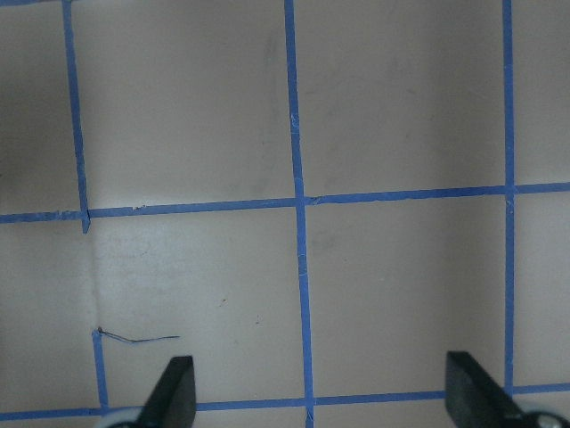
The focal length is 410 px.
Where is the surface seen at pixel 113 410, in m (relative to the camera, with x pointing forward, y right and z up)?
(0.499, -0.210, -0.237)

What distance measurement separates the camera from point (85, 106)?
0.462m

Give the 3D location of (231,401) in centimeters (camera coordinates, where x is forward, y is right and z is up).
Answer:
(49.8, -6.7, -22.6)

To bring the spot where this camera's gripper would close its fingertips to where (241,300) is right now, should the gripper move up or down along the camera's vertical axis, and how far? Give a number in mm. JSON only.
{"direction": "down", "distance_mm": 43}

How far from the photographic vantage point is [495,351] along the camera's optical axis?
489mm

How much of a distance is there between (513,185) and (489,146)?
0.053 meters

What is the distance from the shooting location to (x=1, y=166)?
470 mm

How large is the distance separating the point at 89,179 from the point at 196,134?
0.133 m

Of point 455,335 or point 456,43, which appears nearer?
point 456,43

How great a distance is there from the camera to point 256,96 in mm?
459

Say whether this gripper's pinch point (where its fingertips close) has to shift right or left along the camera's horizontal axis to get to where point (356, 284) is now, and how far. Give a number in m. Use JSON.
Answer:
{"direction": "right", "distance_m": 0.069}

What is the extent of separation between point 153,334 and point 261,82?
0.317m

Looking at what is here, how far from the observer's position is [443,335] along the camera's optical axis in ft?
1.598

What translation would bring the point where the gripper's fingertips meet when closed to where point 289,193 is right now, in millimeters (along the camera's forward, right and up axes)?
(311, -8, 81)

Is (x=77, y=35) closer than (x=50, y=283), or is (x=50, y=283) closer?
(x=77, y=35)

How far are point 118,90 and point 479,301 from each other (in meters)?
0.477

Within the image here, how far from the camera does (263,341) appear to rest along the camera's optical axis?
48.9cm

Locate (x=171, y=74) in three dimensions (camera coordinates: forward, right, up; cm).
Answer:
(45.7, -12.7, 15.4)

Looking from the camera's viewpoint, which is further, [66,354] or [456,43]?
[66,354]

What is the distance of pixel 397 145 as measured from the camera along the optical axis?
18.28 inches

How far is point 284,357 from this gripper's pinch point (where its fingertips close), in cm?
35.0

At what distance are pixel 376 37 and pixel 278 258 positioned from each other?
0.268 metres

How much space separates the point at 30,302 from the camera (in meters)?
0.486

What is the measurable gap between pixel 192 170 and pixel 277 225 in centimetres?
11.4

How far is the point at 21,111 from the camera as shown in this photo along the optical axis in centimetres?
46.3
